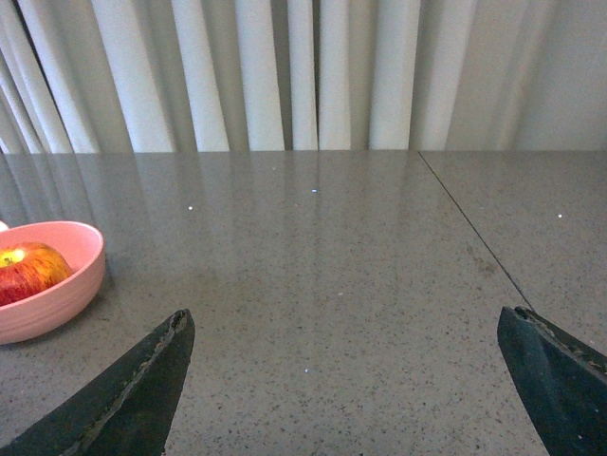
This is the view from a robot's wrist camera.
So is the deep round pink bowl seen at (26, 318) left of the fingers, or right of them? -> left
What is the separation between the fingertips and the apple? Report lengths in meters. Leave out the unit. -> 0.297
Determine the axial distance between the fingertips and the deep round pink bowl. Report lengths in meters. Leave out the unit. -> 0.127
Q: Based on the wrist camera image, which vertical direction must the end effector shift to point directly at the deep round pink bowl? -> down
